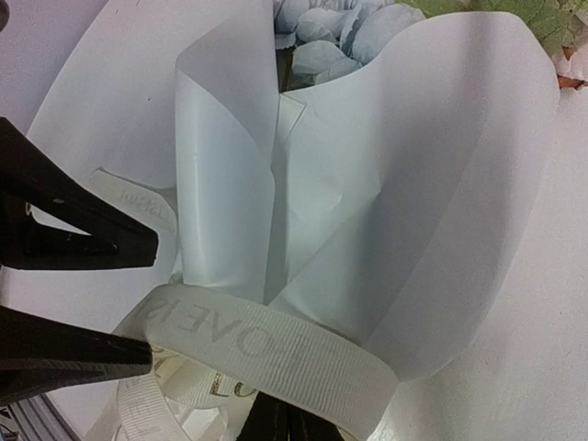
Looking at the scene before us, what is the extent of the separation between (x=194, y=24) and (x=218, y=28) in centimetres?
23.1

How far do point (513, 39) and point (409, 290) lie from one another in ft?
0.263

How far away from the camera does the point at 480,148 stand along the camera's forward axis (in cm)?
7.3

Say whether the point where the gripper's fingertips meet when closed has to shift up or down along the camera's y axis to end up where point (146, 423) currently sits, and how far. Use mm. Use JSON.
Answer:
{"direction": "down", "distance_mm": 27}

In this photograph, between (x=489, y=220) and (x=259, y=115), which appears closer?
(x=489, y=220)

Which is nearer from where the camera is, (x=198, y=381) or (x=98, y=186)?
(x=198, y=381)

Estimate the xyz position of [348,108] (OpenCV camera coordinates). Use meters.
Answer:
(0.022, -0.041, 0.108)

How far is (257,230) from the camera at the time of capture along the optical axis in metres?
0.104

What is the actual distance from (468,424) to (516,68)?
158 millimetres

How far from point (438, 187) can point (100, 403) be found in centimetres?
28.7

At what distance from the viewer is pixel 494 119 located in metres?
0.071

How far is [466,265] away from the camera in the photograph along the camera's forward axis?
7.6cm

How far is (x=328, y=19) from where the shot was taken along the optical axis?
128mm

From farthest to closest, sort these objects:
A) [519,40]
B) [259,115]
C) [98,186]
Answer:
1. [98,186]
2. [259,115]
3. [519,40]

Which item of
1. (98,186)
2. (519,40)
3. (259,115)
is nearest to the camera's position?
(519,40)

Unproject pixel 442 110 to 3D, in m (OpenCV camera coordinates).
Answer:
(0.043, -0.030, 0.077)

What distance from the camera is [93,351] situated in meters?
0.066

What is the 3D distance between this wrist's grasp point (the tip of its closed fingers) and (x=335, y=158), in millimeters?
77

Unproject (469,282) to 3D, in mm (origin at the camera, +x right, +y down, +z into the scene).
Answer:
(50, 17, 76)

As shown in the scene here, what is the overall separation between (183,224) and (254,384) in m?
0.054

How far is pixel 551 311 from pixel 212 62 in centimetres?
19.2

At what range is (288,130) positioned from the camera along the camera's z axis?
0.390 ft

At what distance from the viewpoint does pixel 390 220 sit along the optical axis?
0.081m

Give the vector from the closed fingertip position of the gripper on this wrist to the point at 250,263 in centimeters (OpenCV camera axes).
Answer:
(-1.4, -3.7, 0.8)

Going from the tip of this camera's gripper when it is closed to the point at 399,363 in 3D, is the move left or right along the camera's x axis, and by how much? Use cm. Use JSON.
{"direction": "right", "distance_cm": 3.0}

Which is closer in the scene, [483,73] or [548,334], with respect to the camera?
[483,73]

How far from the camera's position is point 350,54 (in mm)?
126
